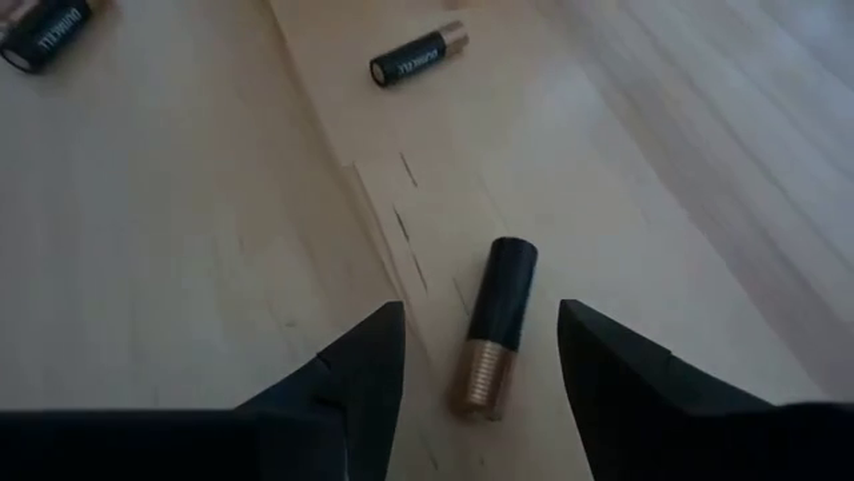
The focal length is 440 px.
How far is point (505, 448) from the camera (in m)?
0.112
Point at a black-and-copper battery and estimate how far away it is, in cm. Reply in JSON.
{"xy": [416, 55], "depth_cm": 16.3}
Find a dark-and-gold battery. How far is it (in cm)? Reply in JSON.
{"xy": [40, 35], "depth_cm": 13.9}
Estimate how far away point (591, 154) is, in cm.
16.7
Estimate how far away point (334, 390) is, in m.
0.063
